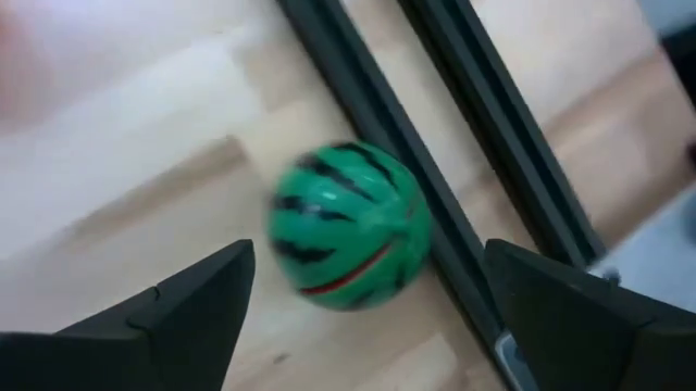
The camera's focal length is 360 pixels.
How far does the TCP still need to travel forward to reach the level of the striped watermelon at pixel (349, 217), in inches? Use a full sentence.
The fingertips would come level with the striped watermelon at pixel (349, 217) after a forward move of 0.3 in.
